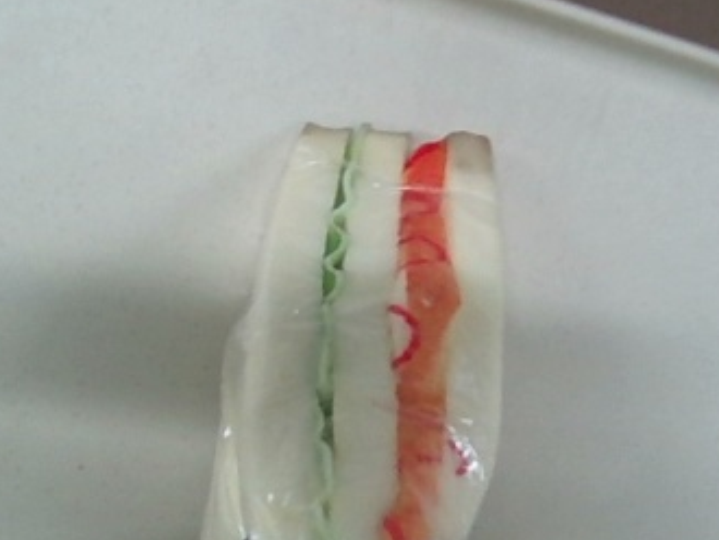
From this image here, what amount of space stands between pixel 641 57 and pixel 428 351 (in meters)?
0.11

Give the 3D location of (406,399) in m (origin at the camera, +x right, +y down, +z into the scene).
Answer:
(0.009, 0.024, 0.155)

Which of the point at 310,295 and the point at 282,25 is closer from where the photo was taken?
the point at 310,295

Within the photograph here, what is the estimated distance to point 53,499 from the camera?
0.682 ft

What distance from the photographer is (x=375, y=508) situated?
143 millimetres

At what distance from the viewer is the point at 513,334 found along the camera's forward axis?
222 millimetres

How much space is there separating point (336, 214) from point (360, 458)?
0.192ft

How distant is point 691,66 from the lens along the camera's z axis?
0.724ft

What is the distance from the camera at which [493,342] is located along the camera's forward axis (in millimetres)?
168

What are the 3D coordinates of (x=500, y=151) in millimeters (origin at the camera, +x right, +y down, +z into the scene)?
(36, -30, 215)

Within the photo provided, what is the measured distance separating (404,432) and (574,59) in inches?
4.49

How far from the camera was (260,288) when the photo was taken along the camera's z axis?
173 mm

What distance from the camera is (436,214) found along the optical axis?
0.614 feet

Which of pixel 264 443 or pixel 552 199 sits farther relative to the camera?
pixel 552 199

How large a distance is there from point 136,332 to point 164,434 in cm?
2.7

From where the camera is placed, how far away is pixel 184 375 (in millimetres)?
209

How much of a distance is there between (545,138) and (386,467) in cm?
10.7

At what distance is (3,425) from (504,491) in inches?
5.08

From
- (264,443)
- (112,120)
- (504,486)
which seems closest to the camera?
(264,443)

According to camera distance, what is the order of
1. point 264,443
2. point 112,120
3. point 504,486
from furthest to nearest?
point 504,486, point 112,120, point 264,443

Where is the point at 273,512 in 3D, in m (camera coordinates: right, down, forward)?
(-0.015, 0.042, 0.145)

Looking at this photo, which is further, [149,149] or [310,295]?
[149,149]

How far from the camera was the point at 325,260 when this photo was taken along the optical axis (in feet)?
0.58
